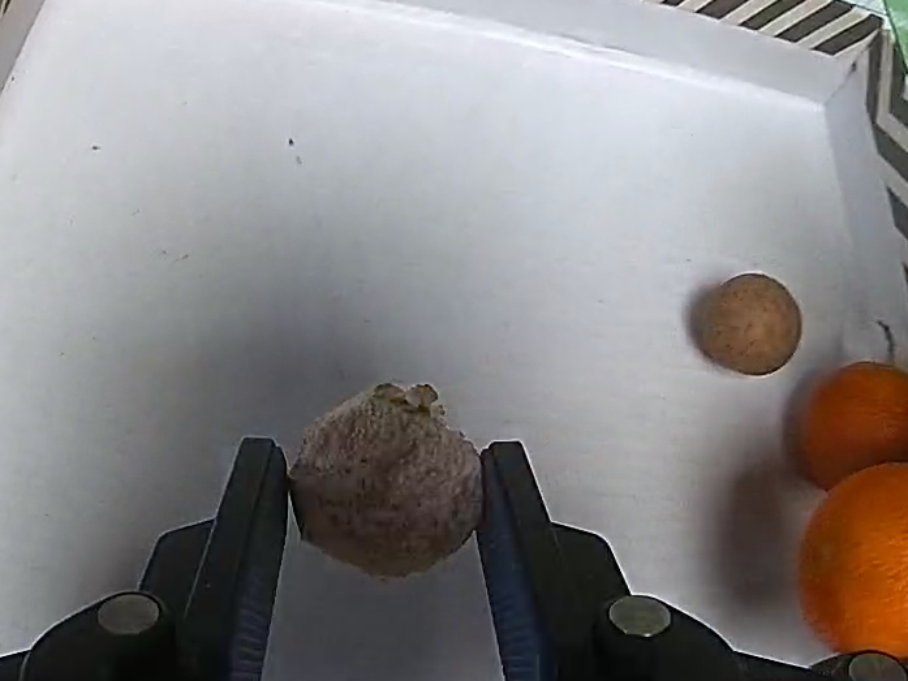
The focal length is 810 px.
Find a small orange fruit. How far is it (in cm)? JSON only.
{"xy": [890, 551], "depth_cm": 10.0}
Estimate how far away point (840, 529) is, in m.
0.11
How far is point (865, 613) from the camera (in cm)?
10.0
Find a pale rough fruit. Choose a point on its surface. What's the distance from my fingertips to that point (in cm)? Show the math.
Where the fingertips would meet: at (376, 486), depth ~ 13.1 cm
Pale rough fruit: at (383, 481), depth ~ 11.2 cm
Forward = object depth - fingertip depth = 11.2 - 13.1 = -1.9 cm
Right of the fingertips ~ 0.1 cm
Down from the fingertips ~ -0.6 cm
Total distance = sqrt(forward**2 + right**2 + down**2) = sqrt((-1.9)**2 + 0.1**2 + (-0.6)**2) = 2.0 cm
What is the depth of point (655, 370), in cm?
16.6
